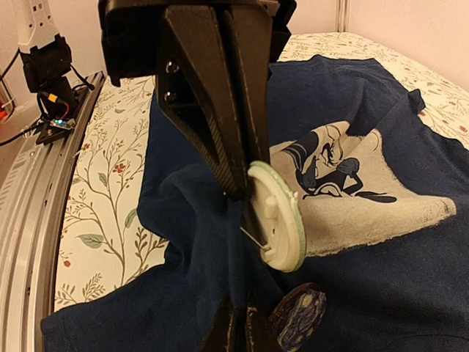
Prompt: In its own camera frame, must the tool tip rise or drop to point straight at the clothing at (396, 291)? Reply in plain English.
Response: Go down.

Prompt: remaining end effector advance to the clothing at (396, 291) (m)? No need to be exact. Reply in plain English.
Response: I'd say 0.02 meters.

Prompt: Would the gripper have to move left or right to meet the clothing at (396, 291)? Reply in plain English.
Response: From what I can see, right.

